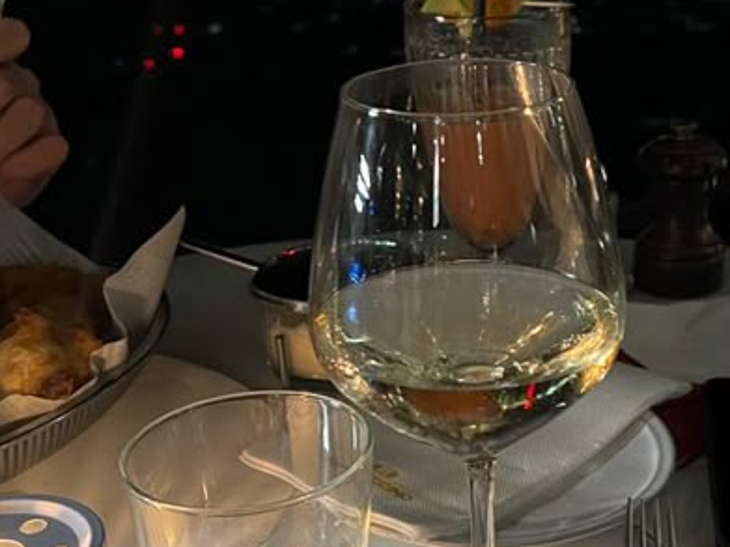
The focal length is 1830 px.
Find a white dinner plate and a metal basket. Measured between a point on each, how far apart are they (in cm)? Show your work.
White dinner plate: at (579, 495), depth ≈ 70.5 cm
Metal basket: at (0, 448), depth ≈ 68.0 cm
Gap in the image plane ≈ 21.7 cm
Depth gap = 70.5 − 68.0 = 2.5 cm
Straight-line distance = √(gap in the image plane² + depth gap²) = √(21.7² + 2.5²) = 21.8 cm
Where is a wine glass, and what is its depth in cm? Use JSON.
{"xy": [473, 314], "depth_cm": 60.8}
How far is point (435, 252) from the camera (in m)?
0.592
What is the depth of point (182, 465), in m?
0.649
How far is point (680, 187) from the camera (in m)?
0.904
